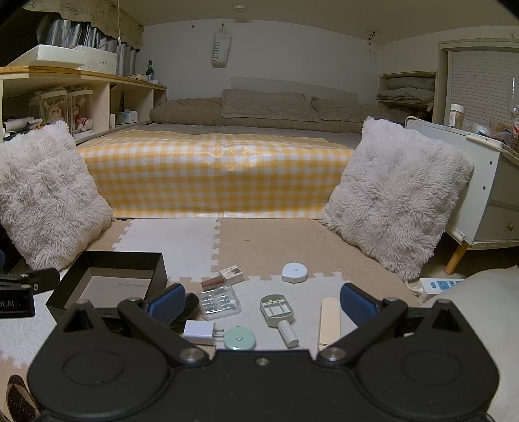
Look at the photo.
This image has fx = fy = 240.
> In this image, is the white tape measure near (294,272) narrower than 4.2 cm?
no
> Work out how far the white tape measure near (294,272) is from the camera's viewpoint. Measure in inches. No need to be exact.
~20 in
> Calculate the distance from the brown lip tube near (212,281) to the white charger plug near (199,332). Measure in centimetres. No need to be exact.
~13 cm
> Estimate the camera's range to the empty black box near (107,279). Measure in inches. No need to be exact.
~17 in
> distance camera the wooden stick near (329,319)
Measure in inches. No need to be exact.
~15 in
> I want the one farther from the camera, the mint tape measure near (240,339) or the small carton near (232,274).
the small carton
